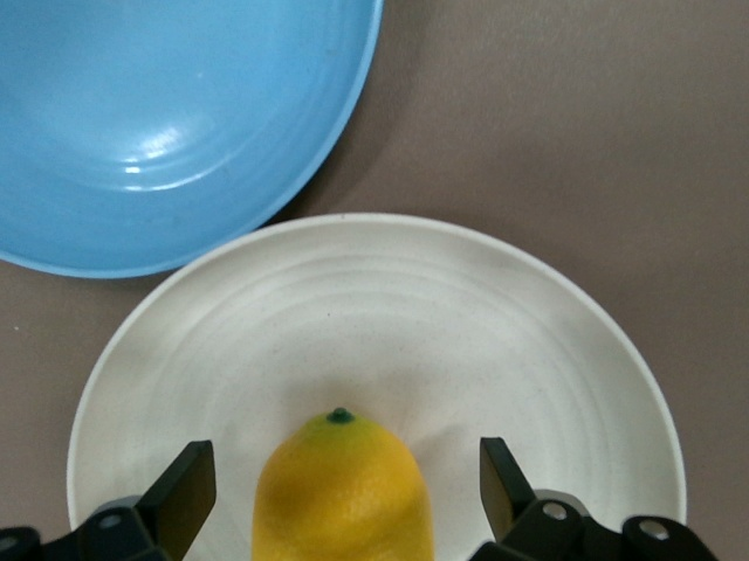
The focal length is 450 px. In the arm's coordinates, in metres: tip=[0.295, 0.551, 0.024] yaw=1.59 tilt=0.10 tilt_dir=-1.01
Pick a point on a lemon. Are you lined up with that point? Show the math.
Lemon: pixel (343, 489)
Going straight down, the gripper lands at: (347, 446)
Error right in the picture ~ 0.003 m
Error up in the picture ~ 0.005 m (measured in the arm's xy plane; from this camera angle, the point appears below the landing spot)
Picture right, in the arm's axes = (cos(yaw), sin(yaw)) = (cos(1.59), sin(1.59)) = (-0.019, 1.000)
Picture up, in the arm's axes = (-sin(yaw), cos(yaw)) = (-1.000, -0.019)
Move = error right * picture right + error up * picture up = 0.003 * (-0.019, 1.000) + 0.005 * (-1.000, -0.019) = (-0.005, 0.003) m
Goal = tip + move = (0.295, 0.551) + (-0.005, 0.003) = (0.290, 0.554) m
Length of the move = sqrt((-0.005)**2 + 0.003**2) = 0.006 m
Lined up (within 0.02 m)? 0.006 < 0.02, so yes
